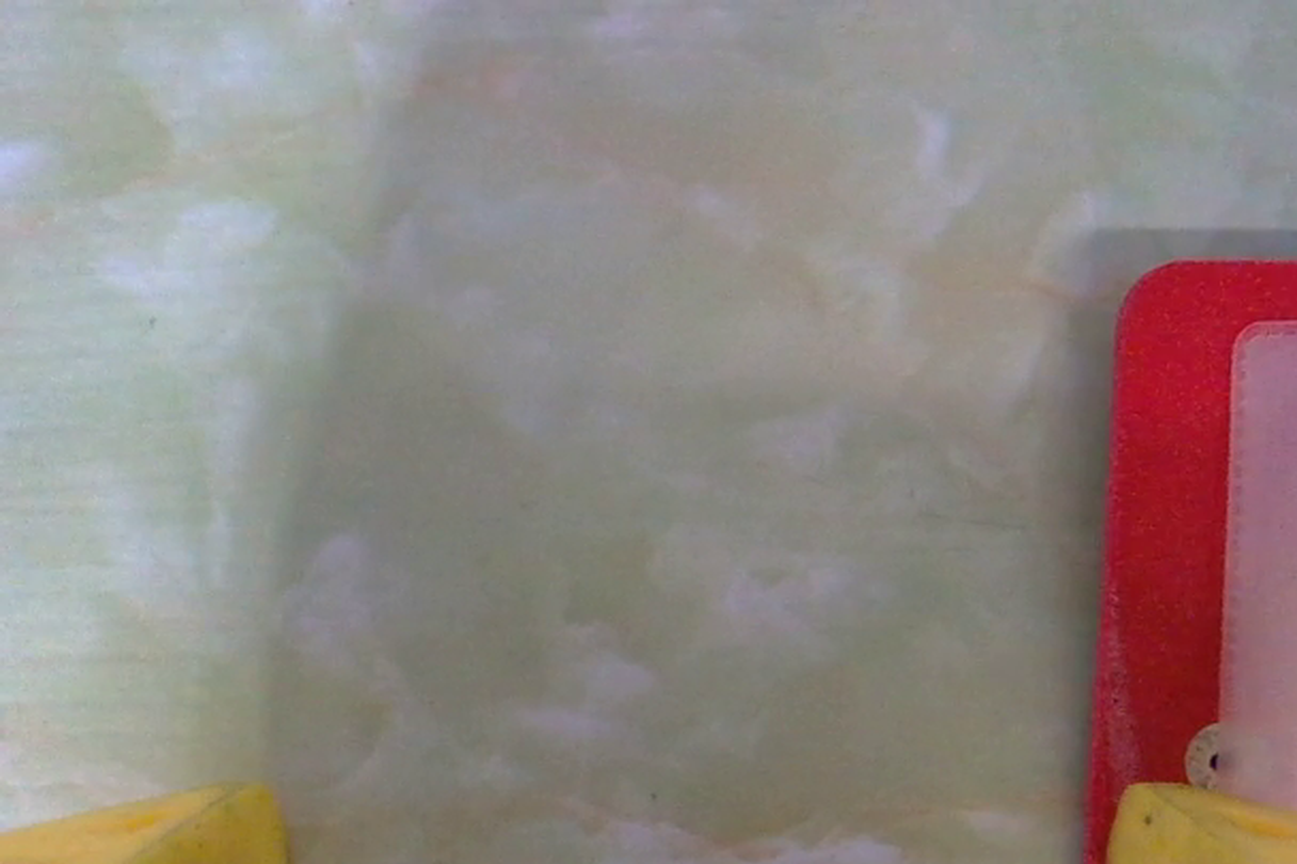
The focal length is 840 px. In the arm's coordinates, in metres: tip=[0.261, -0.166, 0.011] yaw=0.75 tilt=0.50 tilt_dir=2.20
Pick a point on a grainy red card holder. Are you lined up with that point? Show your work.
Grainy red card holder: at (1187, 314)
Going straight down, the gripper lands at: (691, 771)
Gap right in the image ≈ 0.055 m
Gap up in the image ≈ 0.052 m
Image right, in the arm's axes = (cos(yaw), sin(yaw)) = (cos(0.75), sin(0.75)) = (0.732, 0.682)
Image up, in the arm's axes = (-sin(yaw), cos(yaw)) = (-0.682, 0.732)
Move = gap right × image right + gap up × image up = 0.055 × (0.732, 0.682) + 0.052 × (-0.682, 0.732) = (0.005, 0.076) m
Target = tip + move = (0.261, -0.166) + (0.005, 0.076) = (0.266, -0.090) m
Distance to move = √(0.005² + 0.076²) = 0.076 m
Lined up (within 0.02 m)? 0.076 ≥ 0.02, so no
